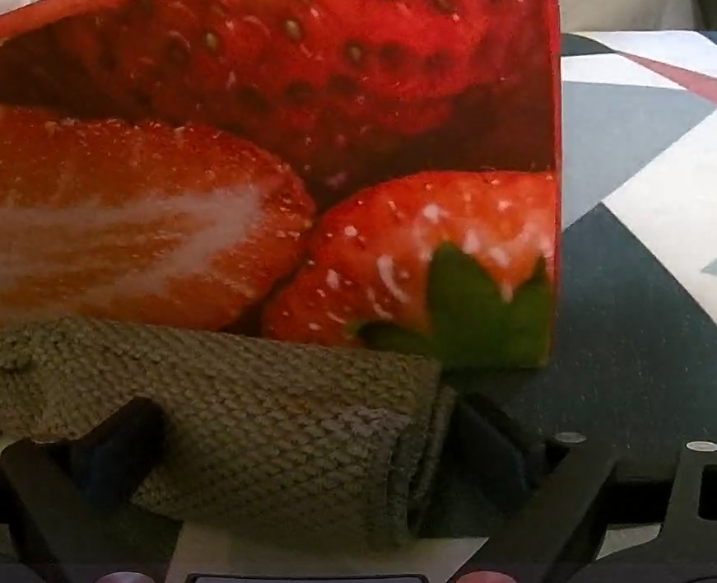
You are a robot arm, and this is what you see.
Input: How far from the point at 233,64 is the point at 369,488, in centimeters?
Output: 9.9 cm
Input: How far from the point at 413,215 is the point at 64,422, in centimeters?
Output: 12.0 cm
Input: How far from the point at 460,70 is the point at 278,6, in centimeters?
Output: 4.0 cm
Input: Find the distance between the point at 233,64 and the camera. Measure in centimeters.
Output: 12.6 cm
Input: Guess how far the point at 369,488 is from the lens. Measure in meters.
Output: 0.133 m
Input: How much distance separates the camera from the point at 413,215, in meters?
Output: 0.148 m
